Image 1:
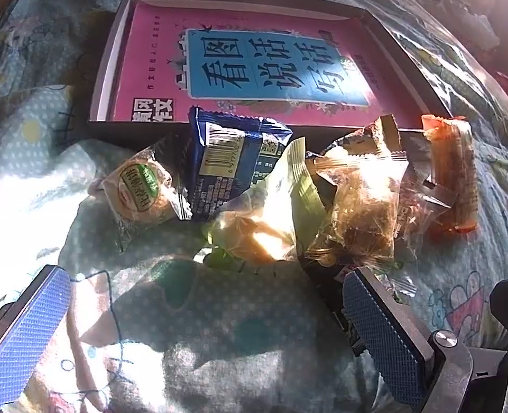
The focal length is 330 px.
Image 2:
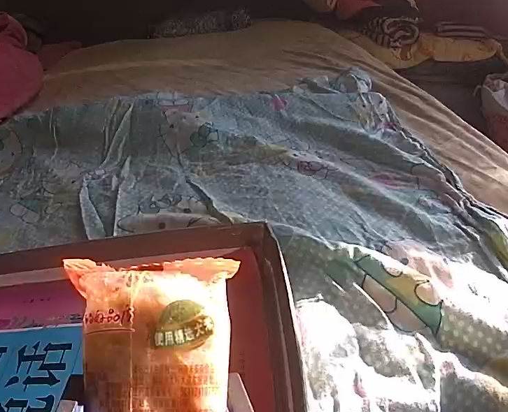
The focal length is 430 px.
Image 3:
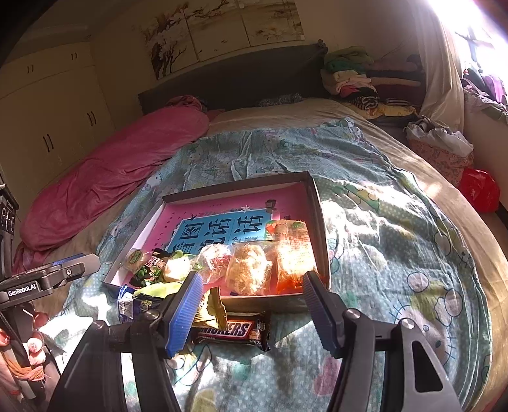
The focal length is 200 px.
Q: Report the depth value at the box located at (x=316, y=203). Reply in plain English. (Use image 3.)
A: I'd estimate 0.26 meters.
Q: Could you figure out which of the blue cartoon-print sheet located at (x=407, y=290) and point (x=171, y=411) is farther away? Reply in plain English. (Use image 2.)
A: the blue cartoon-print sheet located at (x=407, y=290)
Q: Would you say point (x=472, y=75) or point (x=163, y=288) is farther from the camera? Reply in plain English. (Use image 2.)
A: Point (x=472, y=75), it's more distant.
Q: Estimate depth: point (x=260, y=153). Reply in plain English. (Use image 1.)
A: 0.19 meters.
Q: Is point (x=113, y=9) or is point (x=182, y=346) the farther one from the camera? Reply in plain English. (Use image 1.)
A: Point (x=113, y=9) is the farther one.
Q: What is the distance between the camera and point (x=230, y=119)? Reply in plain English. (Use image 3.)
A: Looks like 1.26 meters.
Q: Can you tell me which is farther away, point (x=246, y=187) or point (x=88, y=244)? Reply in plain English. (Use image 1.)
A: Point (x=246, y=187) lies farther out.
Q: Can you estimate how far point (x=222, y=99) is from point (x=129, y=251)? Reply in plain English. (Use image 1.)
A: I'd say 0.14 meters.
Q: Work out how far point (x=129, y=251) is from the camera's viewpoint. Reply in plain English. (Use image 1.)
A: That's 0.18 meters.
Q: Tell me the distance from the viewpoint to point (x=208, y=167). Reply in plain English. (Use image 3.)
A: Somewhere near 0.55 meters.
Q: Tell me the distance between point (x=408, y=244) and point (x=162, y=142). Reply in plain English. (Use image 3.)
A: approx 0.92 meters
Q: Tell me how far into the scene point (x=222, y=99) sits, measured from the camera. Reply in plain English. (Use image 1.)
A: That's 0.25 meters.
